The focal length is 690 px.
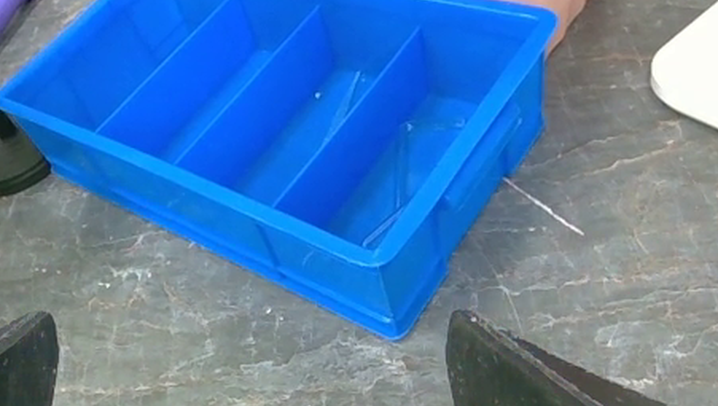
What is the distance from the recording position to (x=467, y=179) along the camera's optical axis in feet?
1.231

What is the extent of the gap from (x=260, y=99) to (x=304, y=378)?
20.1 cm

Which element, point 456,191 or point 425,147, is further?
point 425,147

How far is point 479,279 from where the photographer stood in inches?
16.25

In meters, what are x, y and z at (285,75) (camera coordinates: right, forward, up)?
(-0.054, 0.500, 0.091)

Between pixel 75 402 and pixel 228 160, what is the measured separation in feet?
0.621

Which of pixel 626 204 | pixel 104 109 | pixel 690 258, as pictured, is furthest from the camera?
pixel 104 109

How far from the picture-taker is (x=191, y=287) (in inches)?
17.56

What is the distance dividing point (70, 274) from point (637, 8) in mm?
452

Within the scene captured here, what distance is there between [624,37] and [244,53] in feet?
0.934

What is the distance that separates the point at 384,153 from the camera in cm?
48.2

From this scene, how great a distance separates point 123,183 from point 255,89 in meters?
0.113

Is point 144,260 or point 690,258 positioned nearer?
point 690,258

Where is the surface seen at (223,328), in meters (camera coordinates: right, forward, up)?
(-0.085, 0.420, -0.079)

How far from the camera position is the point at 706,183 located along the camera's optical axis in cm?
42.8

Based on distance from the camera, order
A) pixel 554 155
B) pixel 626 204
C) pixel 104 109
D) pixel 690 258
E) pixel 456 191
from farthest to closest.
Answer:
pixel 104 109 > pixel 554 155 > pixel 626 204 > pixel 690 258 > pixel 456 191

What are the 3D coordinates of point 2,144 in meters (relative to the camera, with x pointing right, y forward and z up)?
(-0.306, 0.557, 0.052)

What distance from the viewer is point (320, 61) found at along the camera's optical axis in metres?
0.528

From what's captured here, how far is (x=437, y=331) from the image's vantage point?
39.5cm

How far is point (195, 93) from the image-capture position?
0.540 metres

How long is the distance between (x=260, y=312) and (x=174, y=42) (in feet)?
0.986

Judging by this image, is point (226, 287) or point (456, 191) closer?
point (456, 191)

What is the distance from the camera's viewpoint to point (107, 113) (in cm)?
56.4
